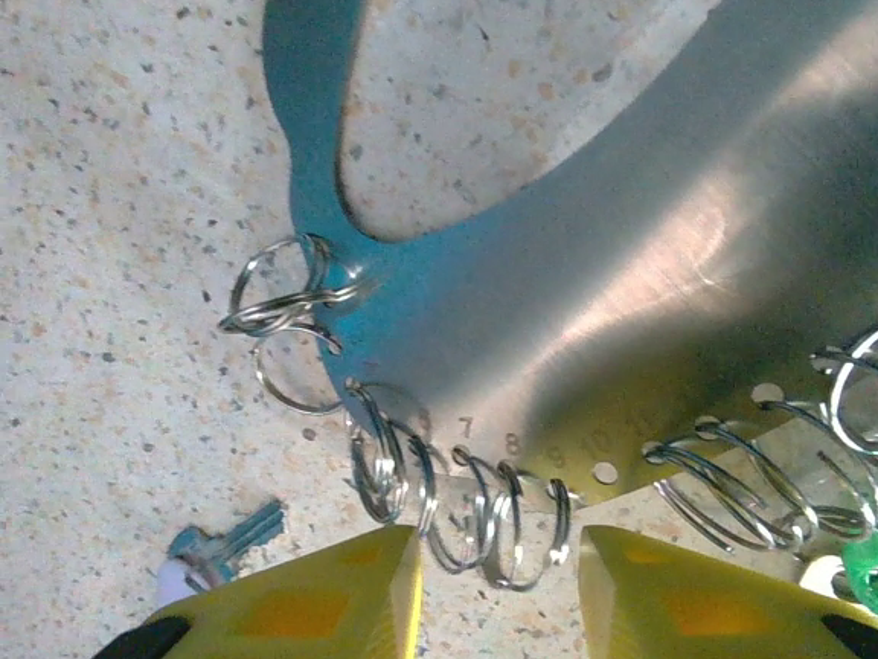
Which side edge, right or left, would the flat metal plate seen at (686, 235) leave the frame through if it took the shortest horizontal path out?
right
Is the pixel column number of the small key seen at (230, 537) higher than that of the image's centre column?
no
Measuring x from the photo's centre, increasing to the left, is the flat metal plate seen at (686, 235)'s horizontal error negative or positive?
negative
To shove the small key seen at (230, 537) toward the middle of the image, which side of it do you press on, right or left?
left
